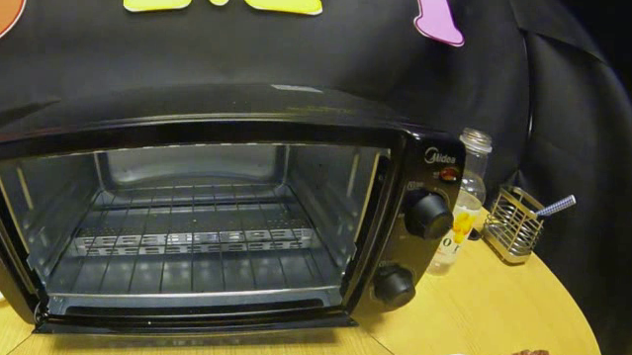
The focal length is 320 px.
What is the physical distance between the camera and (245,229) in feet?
0.955

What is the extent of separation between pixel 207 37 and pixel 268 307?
45.3 centimetres

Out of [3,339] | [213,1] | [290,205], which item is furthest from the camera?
[213,1]

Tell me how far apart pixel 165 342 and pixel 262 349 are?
0.262 ft

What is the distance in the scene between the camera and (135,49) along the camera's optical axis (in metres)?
0.403

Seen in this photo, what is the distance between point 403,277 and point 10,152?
0.270 metres

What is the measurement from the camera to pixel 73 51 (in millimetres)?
355

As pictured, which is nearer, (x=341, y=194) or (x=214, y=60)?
(x=341, y=194)

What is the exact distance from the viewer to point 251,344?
215mm

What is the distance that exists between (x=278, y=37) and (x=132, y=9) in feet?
0.787

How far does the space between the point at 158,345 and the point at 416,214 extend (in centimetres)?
22.1

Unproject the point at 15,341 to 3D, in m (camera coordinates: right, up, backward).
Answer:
(-0.243, -0.150, -0.137)

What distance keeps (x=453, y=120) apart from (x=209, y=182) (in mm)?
570

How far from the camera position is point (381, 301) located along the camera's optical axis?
0.232m

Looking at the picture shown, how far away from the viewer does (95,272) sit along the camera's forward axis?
20.2 cm

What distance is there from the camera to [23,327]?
0.507 ft

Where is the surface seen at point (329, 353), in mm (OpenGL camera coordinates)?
(22, -157, -223)

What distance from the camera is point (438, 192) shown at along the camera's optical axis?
0.202 meters

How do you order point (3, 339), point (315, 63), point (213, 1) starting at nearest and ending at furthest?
point (3, 339) → point (213, 1) → point (315, 63)

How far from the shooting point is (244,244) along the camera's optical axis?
280 millimetres

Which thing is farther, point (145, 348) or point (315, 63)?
point (315, 63)

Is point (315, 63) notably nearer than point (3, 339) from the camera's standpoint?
No

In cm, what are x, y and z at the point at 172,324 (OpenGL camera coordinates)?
(-9.9, -12.1, -18.8)
